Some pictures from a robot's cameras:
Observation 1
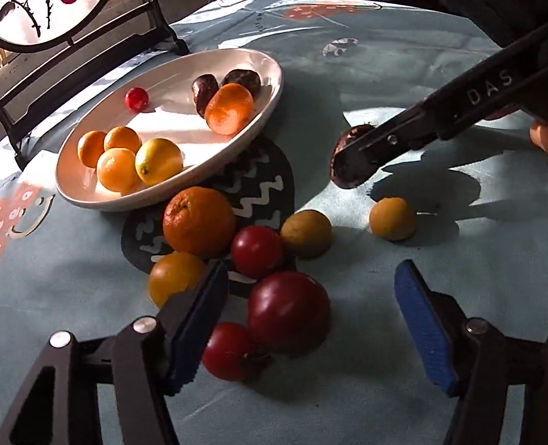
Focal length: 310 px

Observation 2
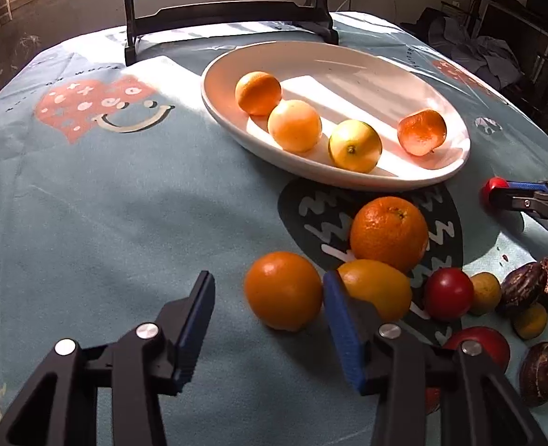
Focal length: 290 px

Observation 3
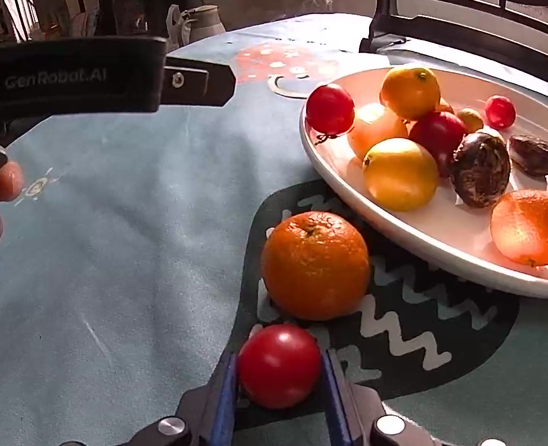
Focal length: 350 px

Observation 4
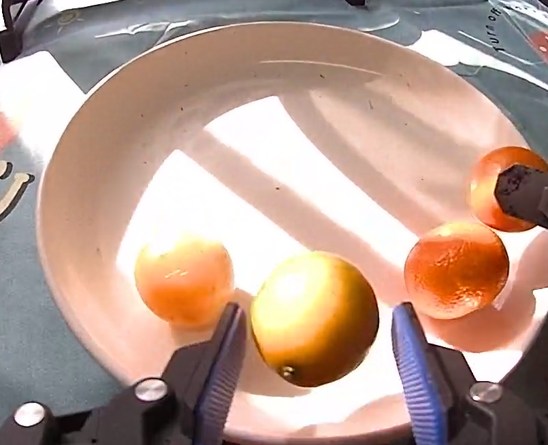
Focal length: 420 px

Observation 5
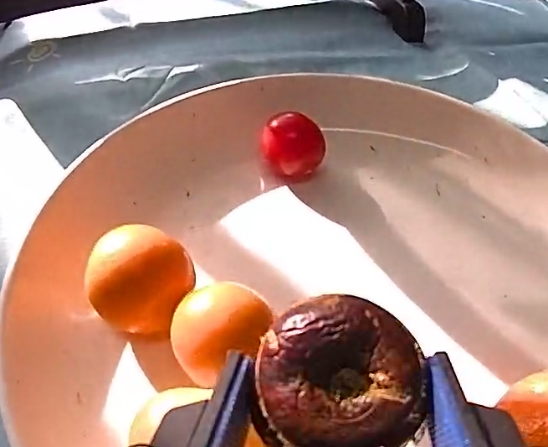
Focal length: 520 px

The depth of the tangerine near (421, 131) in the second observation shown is 19.6 cm.
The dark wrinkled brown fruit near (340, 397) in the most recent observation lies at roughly 10.5 cm from the camera.
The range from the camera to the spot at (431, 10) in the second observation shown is 88.8 cm.
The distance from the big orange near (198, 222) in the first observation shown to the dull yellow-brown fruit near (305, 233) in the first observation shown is 6.2 cm.
